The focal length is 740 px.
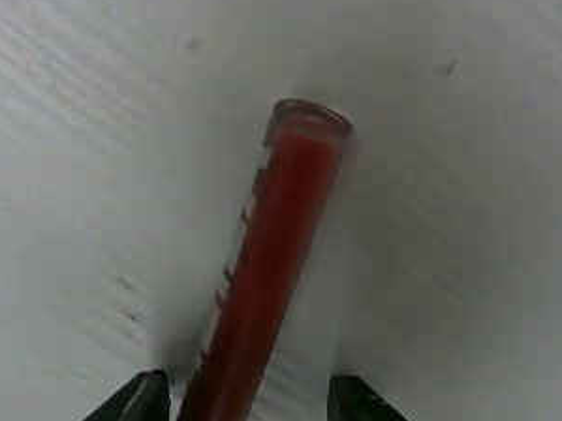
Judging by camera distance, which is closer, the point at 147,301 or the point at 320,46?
the point at 320,46

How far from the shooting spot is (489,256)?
134 mm

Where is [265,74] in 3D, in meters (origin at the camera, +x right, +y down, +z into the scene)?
(-0.003, -0.022, 0.121)

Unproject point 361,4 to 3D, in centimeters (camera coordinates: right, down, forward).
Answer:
(1.2, -3.1, 11.6)

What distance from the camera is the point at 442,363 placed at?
14.4 cm

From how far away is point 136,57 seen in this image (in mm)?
121

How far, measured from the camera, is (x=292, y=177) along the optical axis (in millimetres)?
118

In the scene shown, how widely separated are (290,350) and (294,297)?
0.041 feet

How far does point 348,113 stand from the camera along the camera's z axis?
0.124 m

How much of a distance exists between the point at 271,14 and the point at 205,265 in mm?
47

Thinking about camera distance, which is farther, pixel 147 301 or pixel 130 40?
pixel 147 301

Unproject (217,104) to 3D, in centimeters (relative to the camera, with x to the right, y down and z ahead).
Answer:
(-1.1, -1.7, 12.4)

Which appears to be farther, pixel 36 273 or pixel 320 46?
pixel 36 273

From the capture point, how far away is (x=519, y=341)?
141mm

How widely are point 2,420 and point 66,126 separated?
7.2 cm

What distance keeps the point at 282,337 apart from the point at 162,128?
4.7 centimetres

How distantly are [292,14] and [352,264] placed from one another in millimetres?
45

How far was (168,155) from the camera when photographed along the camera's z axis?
128 mm

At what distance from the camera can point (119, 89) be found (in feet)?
0.405

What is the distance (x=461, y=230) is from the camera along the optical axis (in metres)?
0.132

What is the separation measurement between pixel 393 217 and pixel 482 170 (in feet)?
0.054
